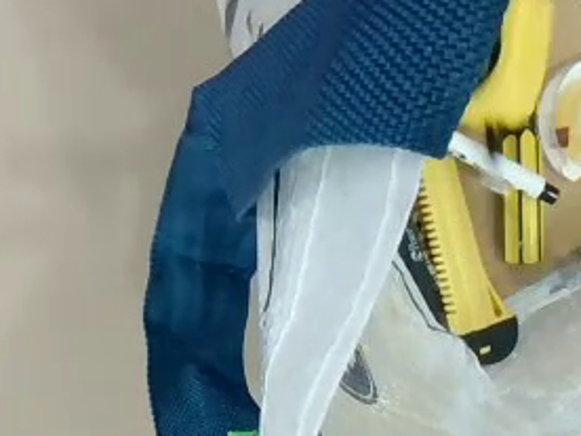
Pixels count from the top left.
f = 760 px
camera to the surface at <51, 234> distance pls
Use cm. Round it. Return JSON.
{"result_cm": 36}
dist the surface at <17, 36> to the surface at <571, 1> (cm)? Round it. Return JSON.
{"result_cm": 28}
What's the camera depth reading for the surface at <85, 169> (cm)? Round it. Return JSON.
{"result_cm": 36}
Distance from the surface at <577, 60> to the surface at <51, 234> (cm)? Round it. Return JSON.
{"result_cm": 27}
i need the depth for the surface at <493, 203>
Use cm. Round it. Return JSON.
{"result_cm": 36}
